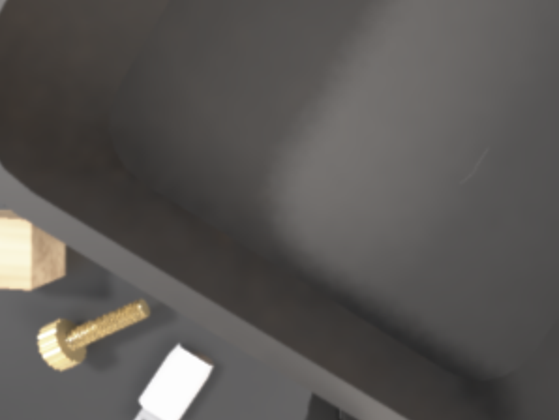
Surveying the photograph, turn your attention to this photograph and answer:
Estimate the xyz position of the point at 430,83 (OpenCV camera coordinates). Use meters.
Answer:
(0.061, -0.051, 0.206)

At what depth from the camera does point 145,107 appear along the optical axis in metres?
0.216

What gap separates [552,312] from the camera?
209 mm

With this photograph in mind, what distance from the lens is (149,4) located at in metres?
0.199

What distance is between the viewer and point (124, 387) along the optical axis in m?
0.229

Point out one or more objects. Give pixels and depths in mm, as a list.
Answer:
- bin (426, 139): 208 mm
- bolt (72, 340): 216 mm
- cube (6, 252): 202 mm
- USB stick (171, 390): 220 mm

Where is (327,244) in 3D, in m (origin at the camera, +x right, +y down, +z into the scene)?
(0.020, 0.014, 0.214)

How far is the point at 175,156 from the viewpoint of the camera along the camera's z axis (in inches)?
8.53

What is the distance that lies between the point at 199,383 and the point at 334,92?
0.132m

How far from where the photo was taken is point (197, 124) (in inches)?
8.46

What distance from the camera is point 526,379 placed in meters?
0.201

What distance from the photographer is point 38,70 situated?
16.1cm
